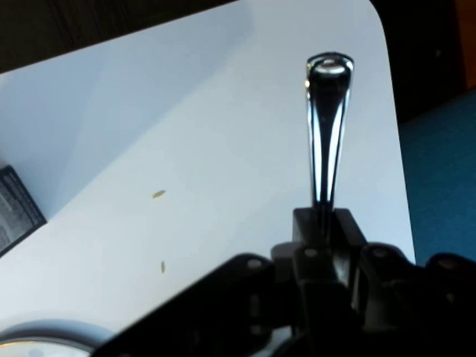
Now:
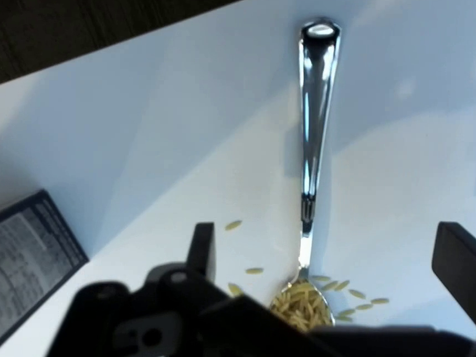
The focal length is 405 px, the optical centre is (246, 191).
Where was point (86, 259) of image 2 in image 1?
[45, 220]
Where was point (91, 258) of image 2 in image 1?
[49, 220]
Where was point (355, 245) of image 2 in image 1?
[251, 209]
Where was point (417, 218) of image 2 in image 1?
[295, 189]
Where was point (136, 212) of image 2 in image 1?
[84, 184]
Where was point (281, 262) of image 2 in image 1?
[197, 223]
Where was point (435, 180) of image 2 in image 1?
[306, 161]
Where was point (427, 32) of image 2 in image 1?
[293, 54]
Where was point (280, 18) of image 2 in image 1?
[188, 40]
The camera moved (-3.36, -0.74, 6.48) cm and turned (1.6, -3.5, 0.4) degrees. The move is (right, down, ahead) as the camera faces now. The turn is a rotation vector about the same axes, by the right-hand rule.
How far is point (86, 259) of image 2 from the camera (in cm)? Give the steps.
In image 1: (45, 220)
Lens distortion: small
With the camera's turn undone = (45, 220) rotated by (-1.6, 3.5, -0.4) degrees = (75, 232)
Shift in y = 232 - 259 = -27 px
Pixels from centre = 232 - 191 = 41 px
Depth = (focal length * move down - pixels from centre * move ahead) / shift = (405 * (-0.74) - 41 * 6.48) / (-27) = (-299.7 - 265.68) / (-27) = -565.38 / (-27) = 20.9 cm
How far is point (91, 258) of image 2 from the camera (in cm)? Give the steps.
In image 1: (49, 220)
Lens distortion: small
With the camera's turn undone = (49, 220) rotated by (-1.6, 3.5, -0.4) degrees = (79, 232)
Shift in y = 232 - 258 = -26 px
Pixels from centre = 232 - 191 = 41 px
Depth = (focal length * move down - pixels from centre * move ahead) / shift = (405 * (-0.74) - 41 * 6.48) / (-26) = (-299.7 - 265.68) / (-26) = -565.38 / (-26) = 21.7 cm
